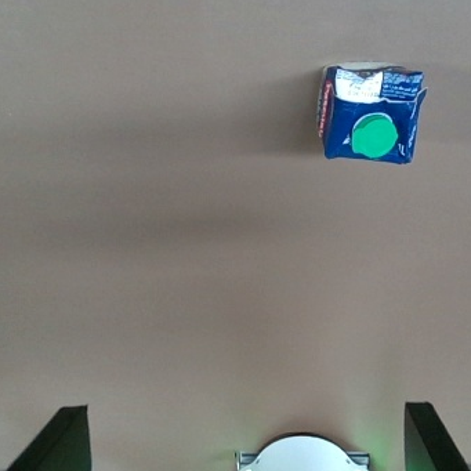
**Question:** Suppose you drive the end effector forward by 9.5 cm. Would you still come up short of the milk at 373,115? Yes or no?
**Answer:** yes

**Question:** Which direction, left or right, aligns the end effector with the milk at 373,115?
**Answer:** Right for the milk at 373,115.

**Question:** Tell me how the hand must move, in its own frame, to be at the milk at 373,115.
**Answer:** It's 7.9 cm to the right, 10.7 cm up and 23.5 cm forward in the gripper's frame.

